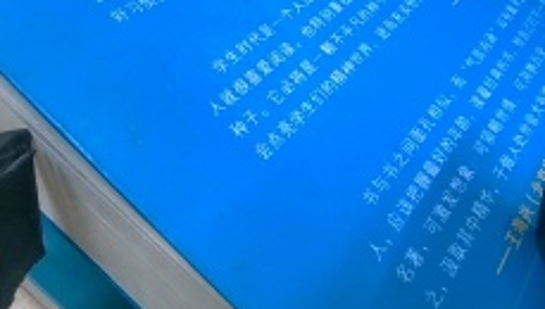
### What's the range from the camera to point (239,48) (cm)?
about 9.6 cm

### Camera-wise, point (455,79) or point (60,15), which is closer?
point (60,15)

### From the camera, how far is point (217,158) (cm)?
about 8.3 cm

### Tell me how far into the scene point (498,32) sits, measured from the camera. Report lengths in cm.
about 13.0 cm

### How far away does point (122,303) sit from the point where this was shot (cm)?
about 14.0 cm

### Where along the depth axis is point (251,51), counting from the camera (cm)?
about 9.7 cm

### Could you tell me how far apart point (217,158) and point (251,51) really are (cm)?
about 2.5 cm

